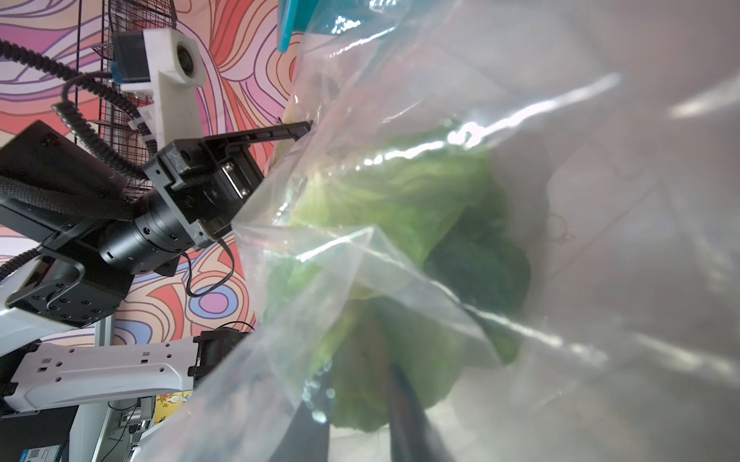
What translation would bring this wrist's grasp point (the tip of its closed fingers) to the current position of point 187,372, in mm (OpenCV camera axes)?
(-255, 149, 294)

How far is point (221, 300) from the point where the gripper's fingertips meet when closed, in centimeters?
73.2

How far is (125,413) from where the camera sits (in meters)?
0.72

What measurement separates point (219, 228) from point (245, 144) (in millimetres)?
65

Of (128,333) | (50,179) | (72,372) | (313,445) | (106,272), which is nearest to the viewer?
(313,445)

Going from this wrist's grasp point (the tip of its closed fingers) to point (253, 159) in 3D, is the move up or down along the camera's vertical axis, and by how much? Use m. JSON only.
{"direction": "up", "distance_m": 0.105}

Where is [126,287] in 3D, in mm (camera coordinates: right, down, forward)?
(-214, 50, 239)

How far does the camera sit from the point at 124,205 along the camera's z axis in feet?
0.68

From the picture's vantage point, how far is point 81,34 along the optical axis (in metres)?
0.51

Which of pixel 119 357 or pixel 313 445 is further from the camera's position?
pixel 119 357

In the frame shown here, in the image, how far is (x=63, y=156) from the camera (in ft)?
0.59

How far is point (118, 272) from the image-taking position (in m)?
0.23

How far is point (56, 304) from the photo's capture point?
226 millimetres

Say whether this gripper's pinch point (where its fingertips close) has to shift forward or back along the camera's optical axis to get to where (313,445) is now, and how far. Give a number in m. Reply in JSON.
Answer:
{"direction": "back", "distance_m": 0.035}

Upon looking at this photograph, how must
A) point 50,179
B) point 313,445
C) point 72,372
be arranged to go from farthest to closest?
point 72,372, point 50,179, point 313,445

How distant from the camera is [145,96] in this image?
0.630 feet

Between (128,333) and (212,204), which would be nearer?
(212,204)

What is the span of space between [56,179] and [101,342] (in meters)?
0.63

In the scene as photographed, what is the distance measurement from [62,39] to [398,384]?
32.56 inches

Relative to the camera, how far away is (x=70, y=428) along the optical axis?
622 millimetres

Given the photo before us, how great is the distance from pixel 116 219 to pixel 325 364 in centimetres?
21.8

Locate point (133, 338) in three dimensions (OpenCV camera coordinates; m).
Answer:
(-0.559, 0.253, 0.648)

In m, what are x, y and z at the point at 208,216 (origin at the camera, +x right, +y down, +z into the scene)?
(-0.112, -0.010, 0.195)

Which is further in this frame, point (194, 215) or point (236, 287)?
point (236, 287)

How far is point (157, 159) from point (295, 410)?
17.3 centimetres

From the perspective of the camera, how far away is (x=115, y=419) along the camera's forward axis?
703 mm

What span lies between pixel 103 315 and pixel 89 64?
0.56 meters
